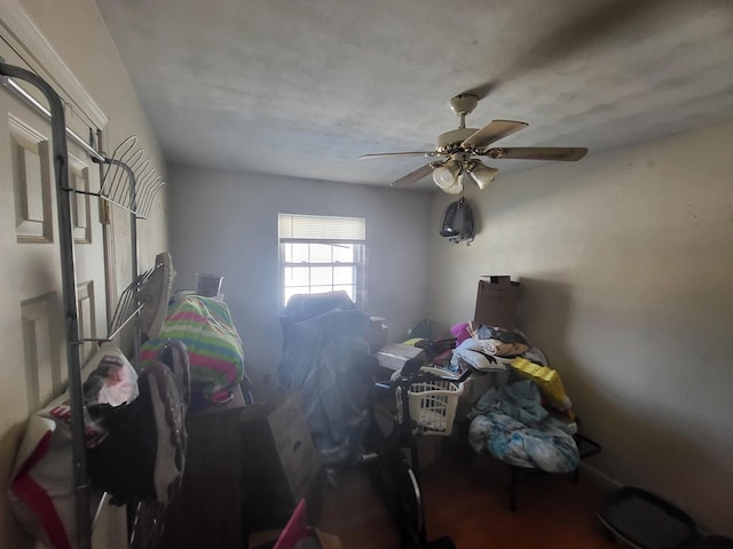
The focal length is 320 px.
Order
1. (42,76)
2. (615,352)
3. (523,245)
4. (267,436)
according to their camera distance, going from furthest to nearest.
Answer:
(523,245) > (615,352) > (267,436) > (42,76)

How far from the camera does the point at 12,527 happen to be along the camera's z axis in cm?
56

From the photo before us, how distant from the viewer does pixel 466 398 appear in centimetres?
264

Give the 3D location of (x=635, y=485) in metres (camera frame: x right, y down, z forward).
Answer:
(1.93, 1.52, 2.28)

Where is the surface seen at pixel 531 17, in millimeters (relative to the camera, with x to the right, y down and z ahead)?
(546, -848, 1049)

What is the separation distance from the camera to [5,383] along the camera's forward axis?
553mm

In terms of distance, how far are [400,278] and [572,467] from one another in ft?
8.48

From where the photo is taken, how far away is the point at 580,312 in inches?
102

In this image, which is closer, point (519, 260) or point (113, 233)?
point (113, 233)

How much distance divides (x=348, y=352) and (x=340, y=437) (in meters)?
0.62

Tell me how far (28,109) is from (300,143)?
1840 mm

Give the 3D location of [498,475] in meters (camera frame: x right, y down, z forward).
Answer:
(1.01, 1.54, 2.44)

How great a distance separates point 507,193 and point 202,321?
9.80 ft

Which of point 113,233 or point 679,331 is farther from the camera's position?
point 679,331

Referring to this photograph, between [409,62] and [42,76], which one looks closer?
[42,76]

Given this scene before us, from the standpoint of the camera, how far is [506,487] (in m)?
2.35

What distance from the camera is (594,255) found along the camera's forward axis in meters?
2.49

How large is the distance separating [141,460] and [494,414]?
7.76 ft

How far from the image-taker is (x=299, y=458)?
1917 millimetres

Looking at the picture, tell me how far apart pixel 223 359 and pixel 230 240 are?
2.19m

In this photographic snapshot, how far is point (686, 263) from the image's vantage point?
2020mm

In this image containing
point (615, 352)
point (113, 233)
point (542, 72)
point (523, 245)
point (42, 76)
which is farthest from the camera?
point (523, 245)

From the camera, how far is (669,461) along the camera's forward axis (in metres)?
2.11
